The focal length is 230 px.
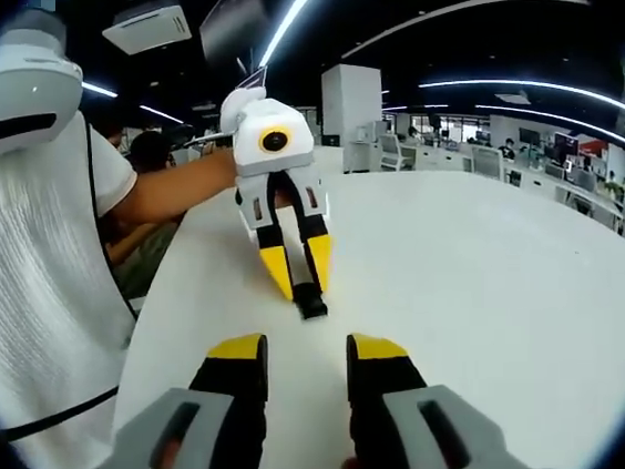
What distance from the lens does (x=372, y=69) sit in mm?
3984

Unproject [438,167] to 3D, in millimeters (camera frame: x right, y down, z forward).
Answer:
(1488, -789, 2432)

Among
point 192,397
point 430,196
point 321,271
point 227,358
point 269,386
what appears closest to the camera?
point 192,397

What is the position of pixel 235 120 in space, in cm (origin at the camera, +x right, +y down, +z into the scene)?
(-7.2, -10.8, 19.6)

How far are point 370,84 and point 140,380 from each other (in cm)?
529.0

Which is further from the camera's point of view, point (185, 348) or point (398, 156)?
point (398, 156)

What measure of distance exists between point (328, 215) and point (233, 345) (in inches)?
6.03

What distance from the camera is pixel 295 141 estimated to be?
199mm

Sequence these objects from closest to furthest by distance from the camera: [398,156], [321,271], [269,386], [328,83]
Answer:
1. [269,386]
2. [321,271]
3. [398,156]
4. [328,83]

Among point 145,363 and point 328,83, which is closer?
point 145,363

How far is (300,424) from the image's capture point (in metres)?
0.096

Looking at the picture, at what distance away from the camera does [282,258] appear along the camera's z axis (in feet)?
0.657

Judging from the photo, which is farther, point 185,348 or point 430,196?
point 430,196

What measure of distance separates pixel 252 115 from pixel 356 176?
0.579m

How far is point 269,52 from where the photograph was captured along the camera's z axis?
3.006m

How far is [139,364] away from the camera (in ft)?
0.394

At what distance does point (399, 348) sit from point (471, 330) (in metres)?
0.107

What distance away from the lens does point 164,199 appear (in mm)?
317

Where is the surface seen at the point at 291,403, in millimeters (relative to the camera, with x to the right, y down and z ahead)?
(-11, 96, 109)

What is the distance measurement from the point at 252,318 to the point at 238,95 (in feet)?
0.657

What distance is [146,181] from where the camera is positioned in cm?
31.1

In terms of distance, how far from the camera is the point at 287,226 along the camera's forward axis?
356 mm

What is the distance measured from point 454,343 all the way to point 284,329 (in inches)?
5.08
